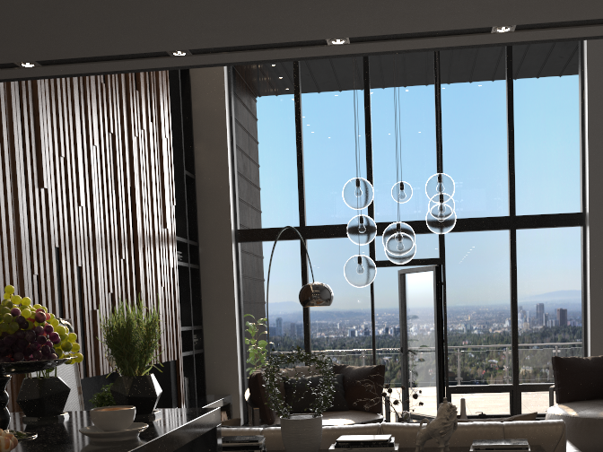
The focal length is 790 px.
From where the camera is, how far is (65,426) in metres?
2.02

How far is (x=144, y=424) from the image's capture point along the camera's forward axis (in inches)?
71.5

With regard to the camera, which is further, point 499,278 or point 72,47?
point 499,278

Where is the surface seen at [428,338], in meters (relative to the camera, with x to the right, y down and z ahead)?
(1.61, 1.41, 9.86)

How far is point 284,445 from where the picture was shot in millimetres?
3844

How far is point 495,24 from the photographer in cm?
361

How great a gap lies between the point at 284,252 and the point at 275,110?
1.75 metres

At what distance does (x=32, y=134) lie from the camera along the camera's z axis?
550cm

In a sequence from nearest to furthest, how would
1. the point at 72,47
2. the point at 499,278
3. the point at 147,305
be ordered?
the point at 72,47 < the point at 147,305 < the point at 499,278

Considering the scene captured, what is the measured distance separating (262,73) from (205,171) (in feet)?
4.69

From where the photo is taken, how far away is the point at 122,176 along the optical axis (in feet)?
23.1

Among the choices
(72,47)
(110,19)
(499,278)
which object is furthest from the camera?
(499,278)

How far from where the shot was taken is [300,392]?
25.9 ft

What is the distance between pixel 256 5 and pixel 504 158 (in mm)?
6953

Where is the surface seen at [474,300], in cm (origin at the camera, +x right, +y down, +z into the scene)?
(213, 91, 963)

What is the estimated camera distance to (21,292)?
16.7ft

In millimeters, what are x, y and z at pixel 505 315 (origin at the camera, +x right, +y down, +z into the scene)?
(2513, 1080, 9554)

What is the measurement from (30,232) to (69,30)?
2120mm

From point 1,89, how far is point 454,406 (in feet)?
11.1

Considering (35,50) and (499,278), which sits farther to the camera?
(499,278)

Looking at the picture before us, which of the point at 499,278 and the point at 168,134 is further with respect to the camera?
the point at 499,278

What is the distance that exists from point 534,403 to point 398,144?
3.60m

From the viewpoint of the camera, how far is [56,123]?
587 centimetres
